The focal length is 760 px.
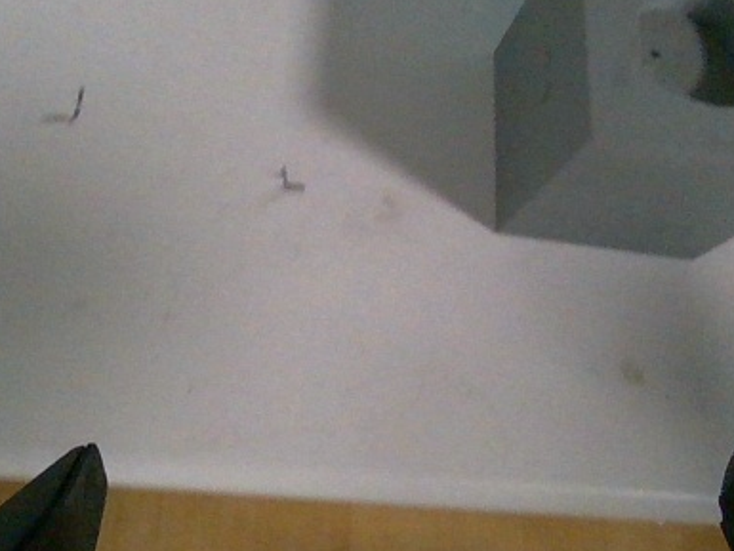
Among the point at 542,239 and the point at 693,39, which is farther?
the point at 542,239

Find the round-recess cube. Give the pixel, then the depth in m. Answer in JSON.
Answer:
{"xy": [664, 88], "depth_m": 0.255}

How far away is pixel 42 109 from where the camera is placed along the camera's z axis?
0.292m

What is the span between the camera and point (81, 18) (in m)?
0.309

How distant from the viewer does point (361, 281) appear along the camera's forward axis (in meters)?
0.295

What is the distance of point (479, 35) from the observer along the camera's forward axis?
350mm

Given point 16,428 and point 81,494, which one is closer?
point 81,494

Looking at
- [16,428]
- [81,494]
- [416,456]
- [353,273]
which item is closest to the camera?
[81,494]

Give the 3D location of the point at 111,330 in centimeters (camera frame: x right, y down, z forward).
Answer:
(-9.1, 2.0, 26.7)

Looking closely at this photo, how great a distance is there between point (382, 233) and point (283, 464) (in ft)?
0.324

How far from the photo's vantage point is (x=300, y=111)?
316mm

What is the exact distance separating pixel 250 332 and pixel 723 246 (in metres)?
0.210

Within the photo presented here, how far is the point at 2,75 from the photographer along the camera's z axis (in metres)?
0.293

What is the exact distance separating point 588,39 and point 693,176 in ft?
0.191

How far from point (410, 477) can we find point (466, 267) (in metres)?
0.086

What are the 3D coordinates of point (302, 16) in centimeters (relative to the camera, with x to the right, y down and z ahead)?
(-2.9, -11.3, 33.3)

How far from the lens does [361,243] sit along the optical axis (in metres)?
0.301

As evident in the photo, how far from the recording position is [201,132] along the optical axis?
30.3 cm
